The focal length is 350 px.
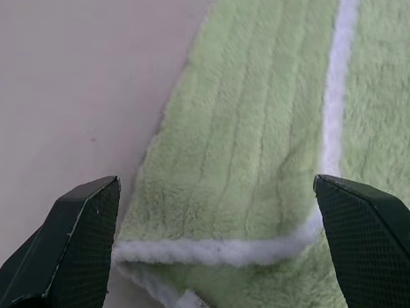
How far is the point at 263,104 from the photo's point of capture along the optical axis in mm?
151

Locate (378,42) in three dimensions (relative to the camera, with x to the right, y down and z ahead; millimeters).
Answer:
(71, -46, 146)

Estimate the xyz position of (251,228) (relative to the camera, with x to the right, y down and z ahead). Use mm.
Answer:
(16, 26, 121)

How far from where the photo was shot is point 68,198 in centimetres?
7.6

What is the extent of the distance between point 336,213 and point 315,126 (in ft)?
0.17

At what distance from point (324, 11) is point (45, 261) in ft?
0.51

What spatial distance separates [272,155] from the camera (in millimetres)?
139

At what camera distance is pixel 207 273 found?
0.403 feet

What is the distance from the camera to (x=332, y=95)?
141 millimetres

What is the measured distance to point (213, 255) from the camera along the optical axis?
0.12 m

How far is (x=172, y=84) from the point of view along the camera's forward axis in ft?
0.57

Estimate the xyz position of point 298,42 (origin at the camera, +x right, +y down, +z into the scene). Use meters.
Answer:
(0.042, -0.050, 0.160)

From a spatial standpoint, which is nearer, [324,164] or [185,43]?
[324,164]

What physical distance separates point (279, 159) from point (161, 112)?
6.3 cm

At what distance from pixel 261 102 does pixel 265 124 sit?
0.01m

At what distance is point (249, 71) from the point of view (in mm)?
162

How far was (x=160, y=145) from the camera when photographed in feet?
0.52

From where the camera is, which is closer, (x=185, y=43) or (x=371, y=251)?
(x=371, y=251)

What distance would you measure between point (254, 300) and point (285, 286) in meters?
0.01

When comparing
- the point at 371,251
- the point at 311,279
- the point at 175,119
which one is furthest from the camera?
the point at 175,119

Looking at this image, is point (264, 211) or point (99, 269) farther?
point (264, 211)

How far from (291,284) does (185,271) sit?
0.04 meters

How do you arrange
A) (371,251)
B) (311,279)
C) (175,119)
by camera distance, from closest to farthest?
(371,251) → (311,279) → (175,119)
